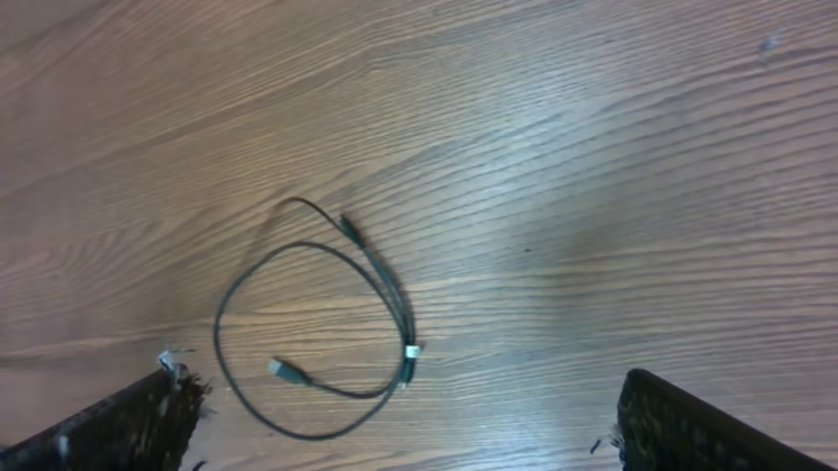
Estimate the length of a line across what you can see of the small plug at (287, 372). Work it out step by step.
True size ≈ 4.9 cm
Endpoints: (268, 363), (310, 382)
Size in pixels = √((310 − 268)² + (382 − 363)²) = 46 px
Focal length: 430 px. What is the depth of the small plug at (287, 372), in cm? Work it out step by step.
Distance = focal length × true size / size in pixels = 430 × 4.9 / 46 = 45.8 cm
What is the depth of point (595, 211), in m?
0.345
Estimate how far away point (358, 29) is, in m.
0.390
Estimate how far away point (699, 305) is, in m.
0.329
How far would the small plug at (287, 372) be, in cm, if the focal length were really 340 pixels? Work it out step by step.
Distance = focal length × true size / size in pixels = 340 × 4.9 / 46 = 36.2 cm
